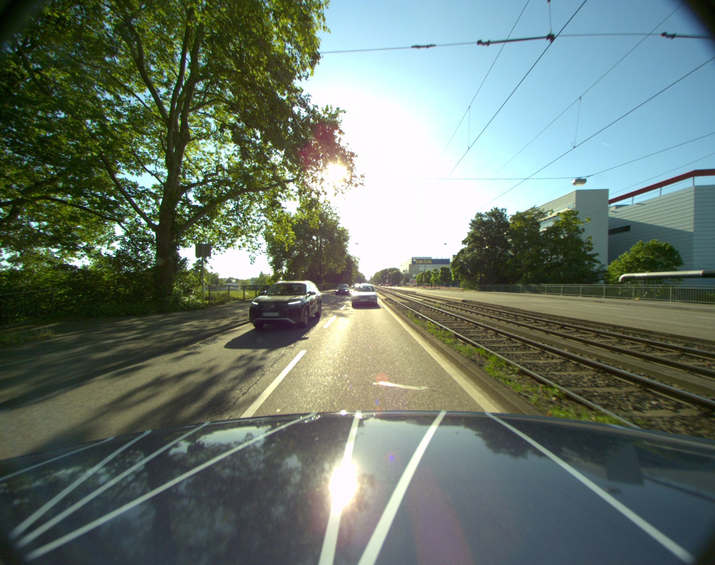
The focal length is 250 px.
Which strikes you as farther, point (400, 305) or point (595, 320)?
point (400, 305)

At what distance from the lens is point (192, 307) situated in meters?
12.3

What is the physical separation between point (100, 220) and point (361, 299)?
15257 mm

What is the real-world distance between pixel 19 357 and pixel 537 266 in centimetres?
4816

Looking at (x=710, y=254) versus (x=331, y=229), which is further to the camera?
(x=710, y=254)

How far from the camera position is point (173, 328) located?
8569 millimetres

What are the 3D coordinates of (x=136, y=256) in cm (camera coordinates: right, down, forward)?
(-1283, -168, 1449)

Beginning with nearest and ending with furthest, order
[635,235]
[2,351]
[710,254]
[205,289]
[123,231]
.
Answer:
[2,351] → [123,231] → [205,289] → [710,254] → [635,235]

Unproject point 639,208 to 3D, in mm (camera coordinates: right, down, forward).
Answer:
(69934, -19051, 62607)

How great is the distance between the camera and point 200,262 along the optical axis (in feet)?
53.7

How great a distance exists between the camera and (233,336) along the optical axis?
26.6 feet

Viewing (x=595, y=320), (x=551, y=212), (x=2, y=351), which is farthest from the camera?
(x=551, y=212)

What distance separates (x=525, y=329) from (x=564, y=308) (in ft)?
34.6

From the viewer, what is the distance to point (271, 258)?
170ft

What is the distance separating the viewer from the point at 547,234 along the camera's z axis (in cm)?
3642

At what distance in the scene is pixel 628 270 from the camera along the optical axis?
128 feet

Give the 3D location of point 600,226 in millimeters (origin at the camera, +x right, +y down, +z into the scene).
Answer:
(58571, -14265, 60845)

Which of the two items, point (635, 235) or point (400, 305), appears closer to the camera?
point (400, 305)

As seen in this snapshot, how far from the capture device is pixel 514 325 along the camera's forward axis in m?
11.0

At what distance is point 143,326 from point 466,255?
182 ft

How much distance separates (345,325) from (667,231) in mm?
85283

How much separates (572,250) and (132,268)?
46.1 metres

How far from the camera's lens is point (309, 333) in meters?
8.44
